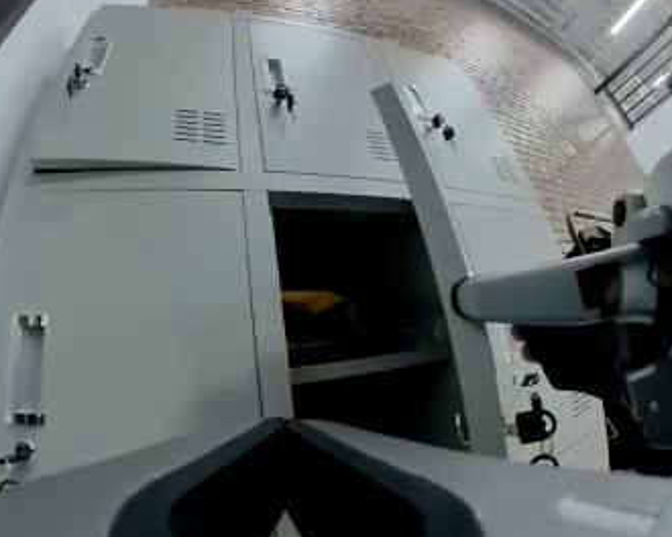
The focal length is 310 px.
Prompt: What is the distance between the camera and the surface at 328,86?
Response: 0.499 m.

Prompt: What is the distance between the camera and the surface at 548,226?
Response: 0.595 m.

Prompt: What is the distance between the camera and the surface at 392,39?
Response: 1.614 m.

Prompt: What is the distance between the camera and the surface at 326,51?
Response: 0.547 m.

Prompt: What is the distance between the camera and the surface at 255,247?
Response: 0.331 m.

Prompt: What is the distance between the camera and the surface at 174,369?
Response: 0.250 m.

